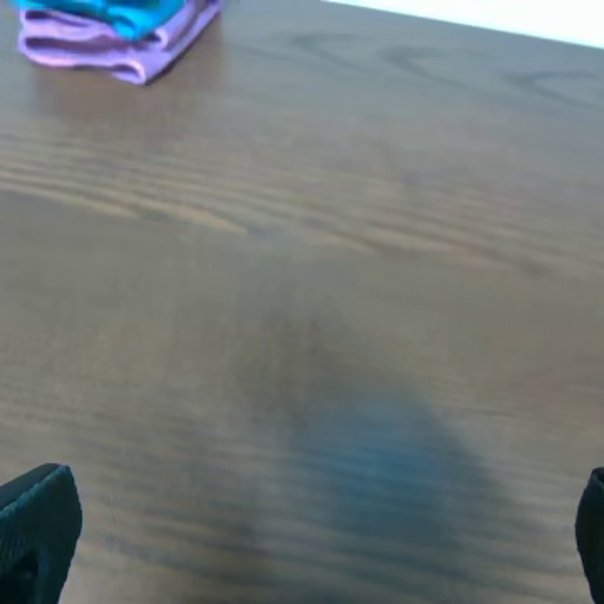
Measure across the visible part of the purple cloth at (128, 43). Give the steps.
True size ≈ 12.6 cm
Endpoints: (21, 50), (193, 40)
Apparent size = √((193 − 21)² + (50 − 40)²) = 172 px
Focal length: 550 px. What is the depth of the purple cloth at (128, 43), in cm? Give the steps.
Depth = focal length × true size / apparent size = 550 × 12.6 / 172 = 40.3 cm
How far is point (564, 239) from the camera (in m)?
0.347
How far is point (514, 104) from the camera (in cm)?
45.5
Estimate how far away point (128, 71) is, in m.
0.394
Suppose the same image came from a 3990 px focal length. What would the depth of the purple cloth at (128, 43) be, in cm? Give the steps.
Depth = focal length × true size / apparent size = 3990 × 12.6 / 172 = 292.3 cm
